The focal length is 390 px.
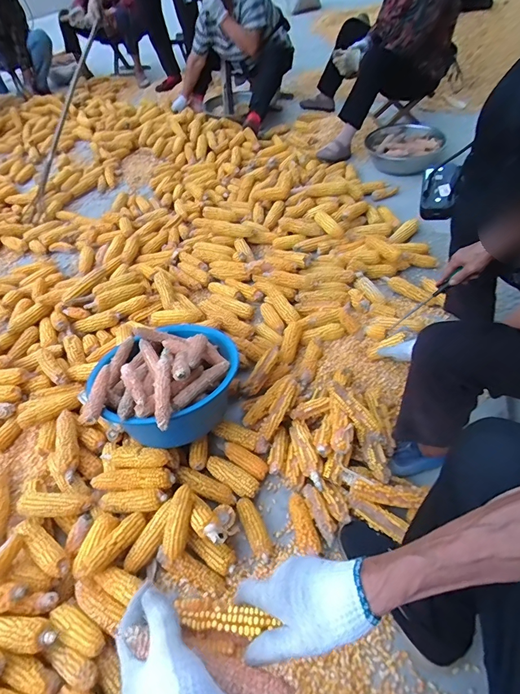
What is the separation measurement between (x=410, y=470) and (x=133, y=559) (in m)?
0.63

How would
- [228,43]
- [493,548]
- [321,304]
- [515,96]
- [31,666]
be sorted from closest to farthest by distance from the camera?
[493,548] → [515,96] → [31,666] → [321,304] → [228,43]

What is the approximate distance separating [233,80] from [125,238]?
1320 millimetres

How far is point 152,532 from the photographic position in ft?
2.62

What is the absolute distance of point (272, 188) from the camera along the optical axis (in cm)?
164.3

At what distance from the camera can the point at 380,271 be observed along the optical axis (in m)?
1.37

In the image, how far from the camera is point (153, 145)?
2.11m

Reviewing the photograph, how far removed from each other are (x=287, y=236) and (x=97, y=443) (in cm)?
102.4

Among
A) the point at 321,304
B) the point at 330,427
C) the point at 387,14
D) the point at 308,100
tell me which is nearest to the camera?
the point at 330,427

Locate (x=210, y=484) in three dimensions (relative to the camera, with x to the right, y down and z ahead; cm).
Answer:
(-11.4, 31.6, 89.9)

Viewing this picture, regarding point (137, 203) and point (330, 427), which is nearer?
point (330, 427)

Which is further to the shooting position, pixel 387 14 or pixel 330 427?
pixel 387 14

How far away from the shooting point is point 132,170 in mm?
2071

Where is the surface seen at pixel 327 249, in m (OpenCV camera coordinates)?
(0.253, -0.365, 1.474)

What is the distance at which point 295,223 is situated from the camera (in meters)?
1.54

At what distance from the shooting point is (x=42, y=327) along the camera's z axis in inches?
48.92

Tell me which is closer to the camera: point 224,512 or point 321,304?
point 224,512

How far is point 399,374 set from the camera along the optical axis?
1093 millimetres

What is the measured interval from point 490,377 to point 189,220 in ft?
4.31

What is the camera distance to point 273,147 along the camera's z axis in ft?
6.32

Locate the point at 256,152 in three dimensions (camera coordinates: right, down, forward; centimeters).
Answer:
(-1.8, -95.9, 193.8)

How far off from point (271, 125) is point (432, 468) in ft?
6.49

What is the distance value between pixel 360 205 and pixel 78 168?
1.41 metres
